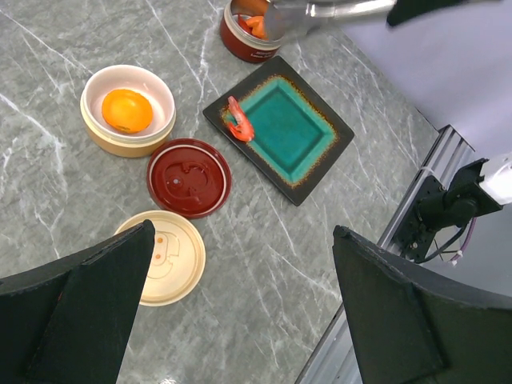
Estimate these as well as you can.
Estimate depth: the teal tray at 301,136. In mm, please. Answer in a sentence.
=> Seen from the camera, the teal tray at 301,136 lies at a depth of 548 millimeters.
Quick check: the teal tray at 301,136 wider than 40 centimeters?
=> no
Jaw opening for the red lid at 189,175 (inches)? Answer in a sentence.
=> A grasp on the red lid at 189,175 requires a jaw opening of about 4.7 inches.
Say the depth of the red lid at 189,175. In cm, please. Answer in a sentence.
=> From the lens, the red lid at 189,175 is about 44.9 centimeters away.
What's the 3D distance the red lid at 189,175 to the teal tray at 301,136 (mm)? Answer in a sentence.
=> Taking depth into account, the red lid at 189,175 and the teal tray at 301,136 are 214 millimeters apart.
